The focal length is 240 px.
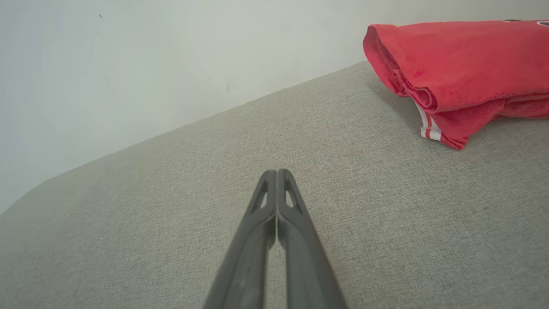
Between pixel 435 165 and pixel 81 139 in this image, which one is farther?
pixel 81 139

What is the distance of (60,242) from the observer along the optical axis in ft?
0.96

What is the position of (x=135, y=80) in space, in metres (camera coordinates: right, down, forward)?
(-0.338, -0.180, 0.610)

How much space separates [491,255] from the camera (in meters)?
0.13

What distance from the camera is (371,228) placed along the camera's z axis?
0.565 feet

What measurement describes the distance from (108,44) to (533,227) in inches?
29.33

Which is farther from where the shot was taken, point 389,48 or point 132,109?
point 132,109

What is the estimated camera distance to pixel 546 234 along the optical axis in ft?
0.43

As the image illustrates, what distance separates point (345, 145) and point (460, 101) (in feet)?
0.34

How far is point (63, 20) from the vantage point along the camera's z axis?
1.756 ft

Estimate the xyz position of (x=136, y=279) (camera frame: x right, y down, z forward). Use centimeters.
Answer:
(-12.4, 11.2, 21.2)

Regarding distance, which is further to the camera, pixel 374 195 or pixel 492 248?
pixel 374 195

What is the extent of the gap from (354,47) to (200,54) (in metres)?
0.36

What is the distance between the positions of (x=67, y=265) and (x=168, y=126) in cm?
46.9

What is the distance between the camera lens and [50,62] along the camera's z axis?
58.1 centimetres

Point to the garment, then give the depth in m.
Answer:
(472, 67), 0.180 m

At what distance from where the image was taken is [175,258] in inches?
8.39

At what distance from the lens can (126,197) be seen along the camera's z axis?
31.5 centimetres
